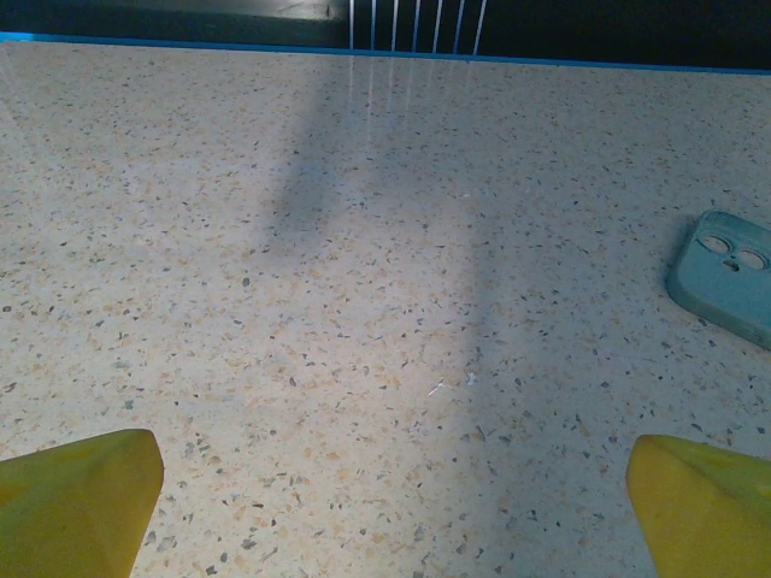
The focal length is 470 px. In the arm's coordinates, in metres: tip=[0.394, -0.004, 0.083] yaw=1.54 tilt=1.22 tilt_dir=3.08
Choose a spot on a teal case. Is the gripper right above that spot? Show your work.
Teal case: at (718, 279)
Where the gripper would land: (373, 553)
Gap right in the picture ≈ 0.168 m
Gap up in the picture ≈ 0.124 m
Picture right, in the arm's axes = (cos(yaw), sin(yaw)) = (cos(1.54), sin(1.54)) = (0.031, 1.000)
Picture up, in the arm's axes = (-sin(yaw), cos(yaw)) = (-1.000, 0.031)
Move = gap right · picture right + gap up · picture up = 0.168 · (0.031, 1.000) + 0.124 · (-1.000, 0.031) = (-0.119, 0.172) m
New position = tip + move = (0.394, -0.004) + (-0.119, 0.172) = (0.275, 0.168) m
Length of the move = √((-0.119)² + 0.172²) = 0.209 m
Lined up (within 0.02 m)? 0.209 ≥ 0.02, so no
